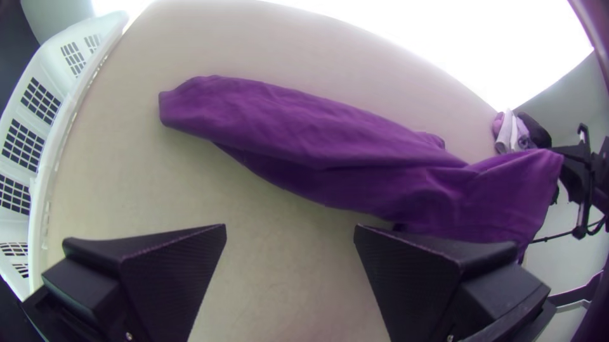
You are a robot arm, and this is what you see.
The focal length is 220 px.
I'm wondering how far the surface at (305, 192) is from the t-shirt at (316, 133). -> Around 60 mm.
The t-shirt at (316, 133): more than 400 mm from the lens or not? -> No.
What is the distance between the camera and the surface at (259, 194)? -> Around 231 mm.
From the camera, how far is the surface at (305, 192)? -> Around 221 mm.
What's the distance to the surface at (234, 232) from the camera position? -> Around 214 mm.
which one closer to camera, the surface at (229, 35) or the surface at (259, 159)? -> The surface at (259, 159).
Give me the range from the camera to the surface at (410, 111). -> Around 334 mm.
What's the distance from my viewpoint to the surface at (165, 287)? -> Around 56 mm.
